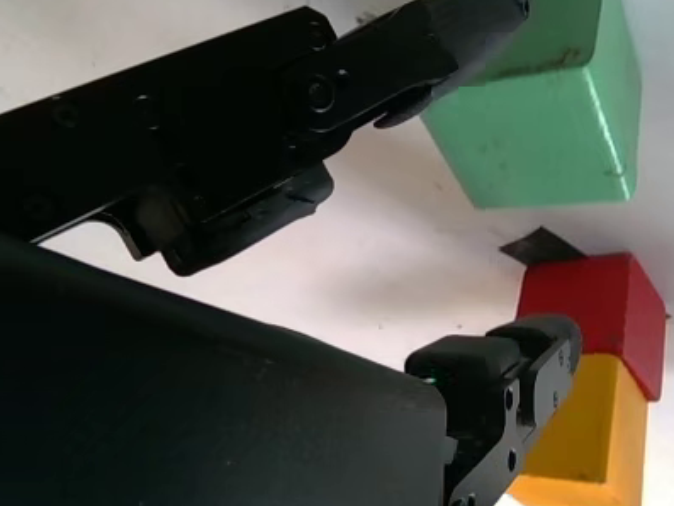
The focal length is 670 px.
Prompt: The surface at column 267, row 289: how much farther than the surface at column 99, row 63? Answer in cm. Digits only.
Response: 13.2

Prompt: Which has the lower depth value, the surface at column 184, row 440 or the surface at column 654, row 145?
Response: surface at column 184, row 440

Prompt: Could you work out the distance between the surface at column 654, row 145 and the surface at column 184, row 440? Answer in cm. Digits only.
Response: 19.2

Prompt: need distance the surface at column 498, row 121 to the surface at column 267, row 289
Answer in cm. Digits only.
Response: 26.3

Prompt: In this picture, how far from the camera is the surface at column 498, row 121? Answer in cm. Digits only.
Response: 15.3

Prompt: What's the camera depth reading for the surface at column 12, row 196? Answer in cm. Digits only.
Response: 7.4

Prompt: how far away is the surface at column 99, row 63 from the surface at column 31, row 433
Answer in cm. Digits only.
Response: 24.0

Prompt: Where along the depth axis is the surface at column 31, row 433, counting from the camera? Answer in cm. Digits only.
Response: 5.5

